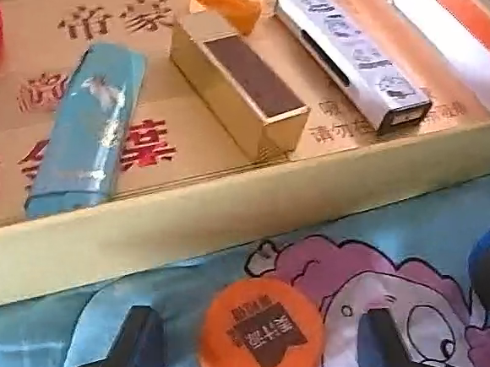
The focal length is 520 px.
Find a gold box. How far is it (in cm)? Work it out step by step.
Position in the image: (240, 93)
Edges: (210, 110), (263, 60)
Apparent span = √((263 − 210)² + (110 − 60)²) = 73 px
Actual span ≈ 2.4 cm
Depth = focal length × actual span ÷ apparent span = 520 × 2.4 ÷ 73 = 17.1 cm
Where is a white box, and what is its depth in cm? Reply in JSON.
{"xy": [354, 59], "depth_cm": 19.4}
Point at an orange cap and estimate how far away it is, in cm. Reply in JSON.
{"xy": [261, 343], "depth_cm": 11.7}
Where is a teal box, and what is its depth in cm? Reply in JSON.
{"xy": [88, 131], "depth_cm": 14.5}
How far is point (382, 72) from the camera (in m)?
0.193
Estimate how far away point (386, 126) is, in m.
0.187
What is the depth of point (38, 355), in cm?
11.5
